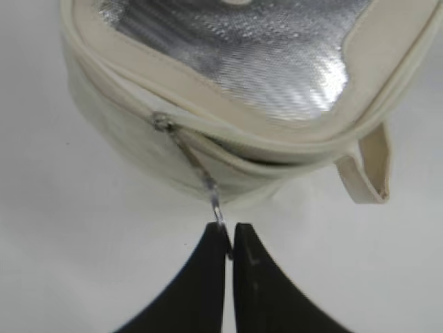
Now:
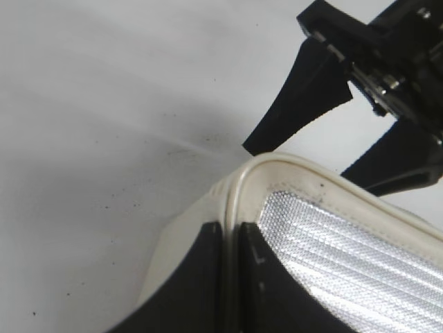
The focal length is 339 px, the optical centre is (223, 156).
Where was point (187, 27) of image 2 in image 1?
out of view
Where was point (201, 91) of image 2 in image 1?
out of view
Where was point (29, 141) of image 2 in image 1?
out of view
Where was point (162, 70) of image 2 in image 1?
out of view
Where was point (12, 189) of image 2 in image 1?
out of view
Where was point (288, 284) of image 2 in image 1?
on the gripper
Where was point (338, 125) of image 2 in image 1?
out of view
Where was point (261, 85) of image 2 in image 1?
out of view
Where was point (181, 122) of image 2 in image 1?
out of view
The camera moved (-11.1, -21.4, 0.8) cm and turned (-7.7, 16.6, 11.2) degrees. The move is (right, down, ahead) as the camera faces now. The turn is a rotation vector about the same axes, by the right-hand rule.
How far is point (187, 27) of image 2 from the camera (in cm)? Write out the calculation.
In image 1: out of view, so can't triangulate
Estimated depth ≈ 25.5 cm
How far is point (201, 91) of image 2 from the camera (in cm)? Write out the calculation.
In image 1: out of view, so can't triangulate
Estimated depth ≈ 25.1 cm
